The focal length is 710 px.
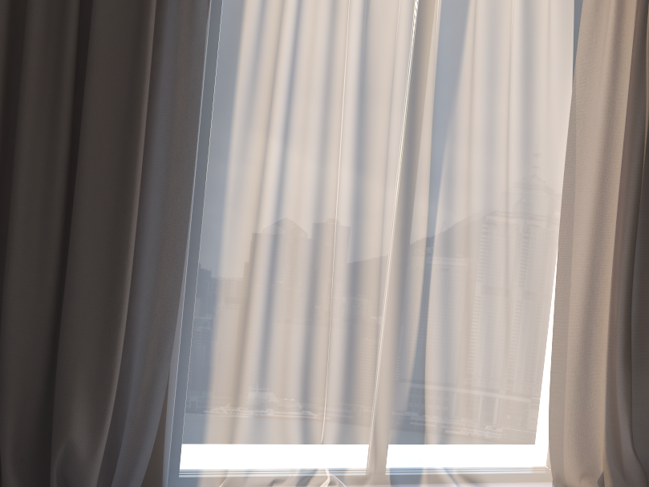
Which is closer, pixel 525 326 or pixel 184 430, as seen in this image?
pixel 184 430

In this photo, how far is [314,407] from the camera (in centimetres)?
267

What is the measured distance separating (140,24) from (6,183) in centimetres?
68

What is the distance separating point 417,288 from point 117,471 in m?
1.22

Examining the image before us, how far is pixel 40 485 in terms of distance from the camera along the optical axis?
2463 millimetres

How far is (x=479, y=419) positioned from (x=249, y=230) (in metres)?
1.22

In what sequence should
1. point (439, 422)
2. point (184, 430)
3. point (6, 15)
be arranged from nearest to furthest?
point (6, 15), point (184, 430), point (439, 422)

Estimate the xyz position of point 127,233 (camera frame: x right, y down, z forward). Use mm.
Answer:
(-629, -31, 2419)

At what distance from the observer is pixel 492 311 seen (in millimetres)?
2808

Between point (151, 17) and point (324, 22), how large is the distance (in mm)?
601

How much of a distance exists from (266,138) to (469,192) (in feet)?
2.67

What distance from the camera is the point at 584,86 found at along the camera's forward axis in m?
2.78

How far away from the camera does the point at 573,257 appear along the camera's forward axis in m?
2.83

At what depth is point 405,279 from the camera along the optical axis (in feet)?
8.98

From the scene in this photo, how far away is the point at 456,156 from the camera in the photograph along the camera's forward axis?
8.96 ft

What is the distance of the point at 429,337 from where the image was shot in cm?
283

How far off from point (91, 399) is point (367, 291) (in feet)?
3.26

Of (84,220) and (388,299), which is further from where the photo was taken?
(388,299)

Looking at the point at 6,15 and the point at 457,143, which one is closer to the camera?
the point at 6,15

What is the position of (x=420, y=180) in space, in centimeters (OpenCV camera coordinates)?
(37, -24, 269)

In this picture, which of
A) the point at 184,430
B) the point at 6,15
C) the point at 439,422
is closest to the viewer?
the point at 6,15

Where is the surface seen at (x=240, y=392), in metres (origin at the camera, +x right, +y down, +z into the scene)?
(-0.31, 0.56, 2.71)

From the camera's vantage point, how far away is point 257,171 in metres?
2.59
